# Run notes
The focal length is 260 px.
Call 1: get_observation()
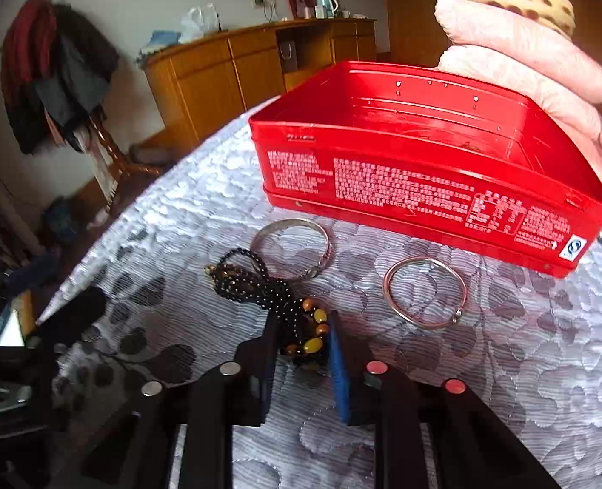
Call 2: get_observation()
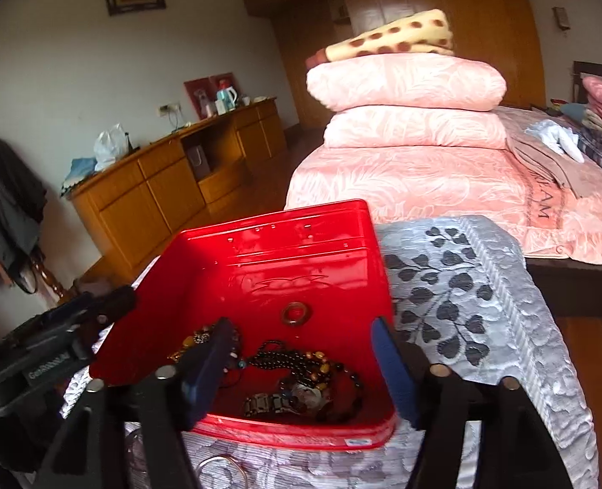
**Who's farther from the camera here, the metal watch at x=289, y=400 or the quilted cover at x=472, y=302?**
The quilted cover

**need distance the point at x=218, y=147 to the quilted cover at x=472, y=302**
239 cm

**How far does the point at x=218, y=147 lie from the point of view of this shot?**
220 cm

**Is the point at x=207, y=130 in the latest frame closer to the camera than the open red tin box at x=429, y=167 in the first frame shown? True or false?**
False

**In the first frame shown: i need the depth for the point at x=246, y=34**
122 cm

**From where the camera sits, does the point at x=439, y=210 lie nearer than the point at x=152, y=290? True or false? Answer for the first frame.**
True

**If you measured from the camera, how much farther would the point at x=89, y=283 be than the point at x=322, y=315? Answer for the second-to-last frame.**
5 cm

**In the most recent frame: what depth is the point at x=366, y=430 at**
10 cm

